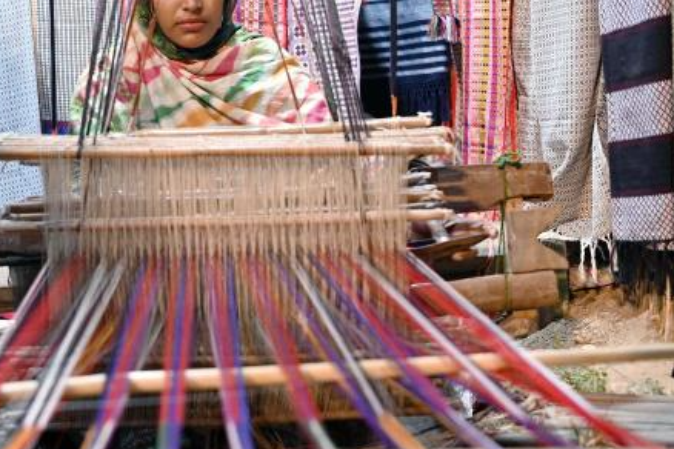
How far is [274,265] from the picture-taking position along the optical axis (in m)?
1.43

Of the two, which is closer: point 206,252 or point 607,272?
point 206,252

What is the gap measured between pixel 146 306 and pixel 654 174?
53.0 inches

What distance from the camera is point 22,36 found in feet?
11.1

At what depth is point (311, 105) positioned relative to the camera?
8.13 ft

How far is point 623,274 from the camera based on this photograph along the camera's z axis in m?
2.31

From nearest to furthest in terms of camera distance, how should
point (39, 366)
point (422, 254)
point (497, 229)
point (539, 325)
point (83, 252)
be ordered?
point (39, 366) < point (83, 252) < point (422, 254) < point (497, 229) < point (539, 325)

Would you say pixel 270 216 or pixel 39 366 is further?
pixel 270 216

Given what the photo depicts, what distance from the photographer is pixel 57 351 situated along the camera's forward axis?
1.10m

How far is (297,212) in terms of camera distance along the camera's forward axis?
1.45 metres

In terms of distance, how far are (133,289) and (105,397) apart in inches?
16.3

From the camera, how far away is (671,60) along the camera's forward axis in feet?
6.84

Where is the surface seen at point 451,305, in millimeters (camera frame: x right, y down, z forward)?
(165, 116, 1297)

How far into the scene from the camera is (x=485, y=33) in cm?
311

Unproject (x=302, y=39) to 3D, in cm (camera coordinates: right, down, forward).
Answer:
(-15, -77, 356)

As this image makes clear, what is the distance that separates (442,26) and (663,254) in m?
1.57

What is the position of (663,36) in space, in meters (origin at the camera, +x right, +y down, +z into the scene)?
(0.77, -0.45, 2.09)

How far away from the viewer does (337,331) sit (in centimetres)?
123

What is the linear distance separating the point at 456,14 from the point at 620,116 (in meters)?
1.28

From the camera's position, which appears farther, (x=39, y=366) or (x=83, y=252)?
(x=83, y=252)

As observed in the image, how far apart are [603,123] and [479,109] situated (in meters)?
0.61

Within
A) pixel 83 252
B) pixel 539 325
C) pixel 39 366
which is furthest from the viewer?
pixel 539 325

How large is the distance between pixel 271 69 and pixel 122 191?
1.23 metres
